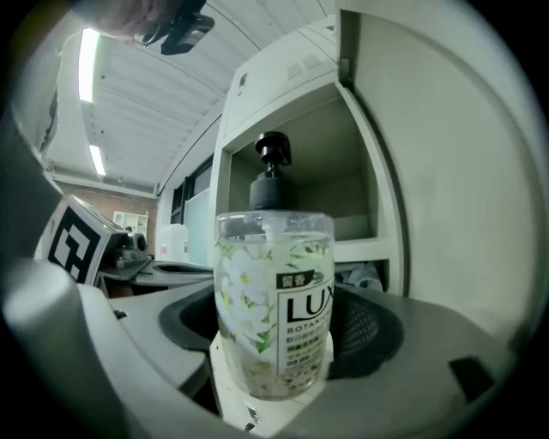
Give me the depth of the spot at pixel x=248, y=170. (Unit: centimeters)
about 34.4 cm
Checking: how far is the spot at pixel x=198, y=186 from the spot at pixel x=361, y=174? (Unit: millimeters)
about 2527 mm
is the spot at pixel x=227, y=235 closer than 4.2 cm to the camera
no
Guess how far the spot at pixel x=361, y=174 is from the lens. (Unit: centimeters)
about 37.6 cm
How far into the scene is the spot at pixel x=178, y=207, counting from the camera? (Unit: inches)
about 100.7 in
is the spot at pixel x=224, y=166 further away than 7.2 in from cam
yes
